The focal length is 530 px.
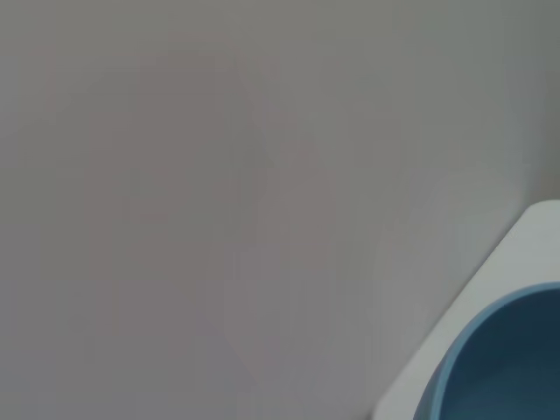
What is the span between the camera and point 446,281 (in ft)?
1.774

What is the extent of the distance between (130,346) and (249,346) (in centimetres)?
9.0

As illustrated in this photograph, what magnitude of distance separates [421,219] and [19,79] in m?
0.363

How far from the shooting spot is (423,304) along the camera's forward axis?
51.1cm

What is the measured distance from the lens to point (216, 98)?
0.318 m

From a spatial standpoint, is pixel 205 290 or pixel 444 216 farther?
pixel 444 216

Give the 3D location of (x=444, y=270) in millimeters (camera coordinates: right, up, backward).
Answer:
(171, -59, -536)

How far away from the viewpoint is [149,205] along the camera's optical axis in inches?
11.62

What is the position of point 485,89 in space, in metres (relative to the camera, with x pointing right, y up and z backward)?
(0.218, 0.127, -0.557)

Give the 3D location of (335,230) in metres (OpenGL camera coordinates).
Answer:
(0.047, -0.014, -0.409)

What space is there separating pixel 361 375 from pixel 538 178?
1.293ft

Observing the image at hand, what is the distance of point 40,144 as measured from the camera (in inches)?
9.92

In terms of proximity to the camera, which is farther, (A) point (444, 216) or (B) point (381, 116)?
(A) point (444, 216)

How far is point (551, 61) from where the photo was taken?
2.210 feet

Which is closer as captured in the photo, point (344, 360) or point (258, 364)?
point (258, 364)

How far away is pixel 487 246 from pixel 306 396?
0.308 m

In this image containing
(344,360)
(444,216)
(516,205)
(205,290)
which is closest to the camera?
(205,290)

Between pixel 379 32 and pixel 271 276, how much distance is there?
0.211m

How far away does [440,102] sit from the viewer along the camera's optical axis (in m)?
0.497

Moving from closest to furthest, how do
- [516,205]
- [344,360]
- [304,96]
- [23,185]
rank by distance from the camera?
[23,185] → [304,96] → [344,360] → [516,205]

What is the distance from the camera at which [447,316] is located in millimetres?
532

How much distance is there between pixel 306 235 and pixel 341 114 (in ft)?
0.314

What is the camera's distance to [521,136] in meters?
0.632
